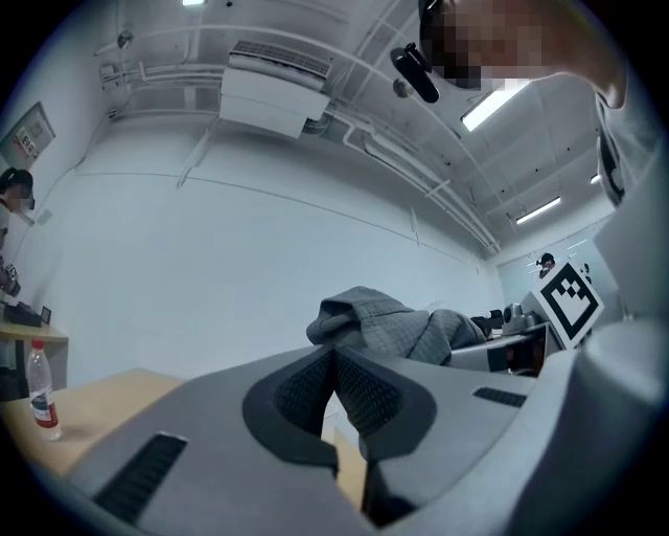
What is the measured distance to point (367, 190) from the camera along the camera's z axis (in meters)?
1.900

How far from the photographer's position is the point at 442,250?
233.0 cm

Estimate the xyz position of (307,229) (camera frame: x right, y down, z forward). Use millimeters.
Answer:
(-218, -315, 1280)

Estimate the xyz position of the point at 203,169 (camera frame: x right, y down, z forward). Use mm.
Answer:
(-1146, -866, 1014)

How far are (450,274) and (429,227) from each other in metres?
0.844

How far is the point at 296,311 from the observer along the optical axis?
103.5 cm

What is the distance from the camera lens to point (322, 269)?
1.227 metres

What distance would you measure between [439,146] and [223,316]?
12.259ft

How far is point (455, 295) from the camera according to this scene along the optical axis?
2.120 metres

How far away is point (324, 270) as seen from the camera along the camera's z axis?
4.039 feet

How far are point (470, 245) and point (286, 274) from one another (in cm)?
457.8

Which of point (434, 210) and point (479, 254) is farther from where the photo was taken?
point (479, 254)

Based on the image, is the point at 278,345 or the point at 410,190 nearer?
the point at 278,345

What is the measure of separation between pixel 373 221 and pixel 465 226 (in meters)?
2.291

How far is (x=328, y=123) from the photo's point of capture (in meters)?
1.311

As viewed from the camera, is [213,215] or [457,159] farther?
[457,159]

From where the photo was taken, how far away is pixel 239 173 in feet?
3.877

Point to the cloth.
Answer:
(387, 325)
